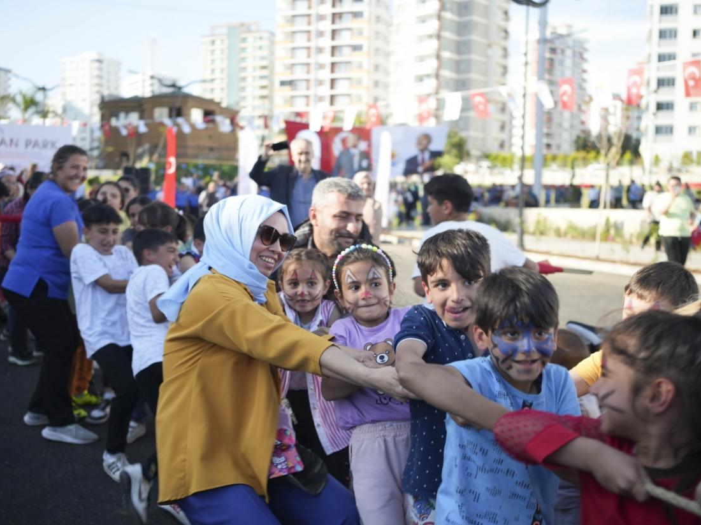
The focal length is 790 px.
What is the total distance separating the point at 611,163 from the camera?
38.5m

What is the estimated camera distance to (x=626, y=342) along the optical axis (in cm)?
190

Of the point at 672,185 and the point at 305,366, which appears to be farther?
the point at 672,185

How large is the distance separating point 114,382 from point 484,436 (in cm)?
368

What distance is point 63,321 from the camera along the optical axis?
602 cm

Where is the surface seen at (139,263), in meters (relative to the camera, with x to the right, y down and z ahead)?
(-1.53, 0.01, 5.68)

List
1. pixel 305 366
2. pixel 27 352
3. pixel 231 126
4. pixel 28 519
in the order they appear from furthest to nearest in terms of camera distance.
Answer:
pixel 231 126 > pixel 27 352 > pixel 28 519 > pixel 305 366

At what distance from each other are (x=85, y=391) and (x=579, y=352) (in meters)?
4.61

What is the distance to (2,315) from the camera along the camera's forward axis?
35.2 ft

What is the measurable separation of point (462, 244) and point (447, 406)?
3.21 ft

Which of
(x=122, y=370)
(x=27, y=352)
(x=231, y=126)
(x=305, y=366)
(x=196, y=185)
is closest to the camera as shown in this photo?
(x=305, y=366)

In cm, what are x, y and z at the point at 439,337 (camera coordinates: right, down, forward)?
(33, 28, 292)

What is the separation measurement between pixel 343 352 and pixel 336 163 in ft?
58.3

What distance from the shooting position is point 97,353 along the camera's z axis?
18.4 feet

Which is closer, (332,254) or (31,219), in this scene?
(332,254)

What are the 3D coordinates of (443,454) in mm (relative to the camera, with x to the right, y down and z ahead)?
(325, 676, 2778)

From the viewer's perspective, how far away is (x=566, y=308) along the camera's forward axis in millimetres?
12011

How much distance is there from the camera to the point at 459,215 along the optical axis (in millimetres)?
5716

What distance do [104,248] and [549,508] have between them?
4.37 meters

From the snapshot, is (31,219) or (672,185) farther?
(672,185)

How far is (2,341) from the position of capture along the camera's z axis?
379 inches

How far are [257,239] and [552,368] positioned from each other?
1.12 m

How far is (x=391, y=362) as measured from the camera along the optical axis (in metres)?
2.96
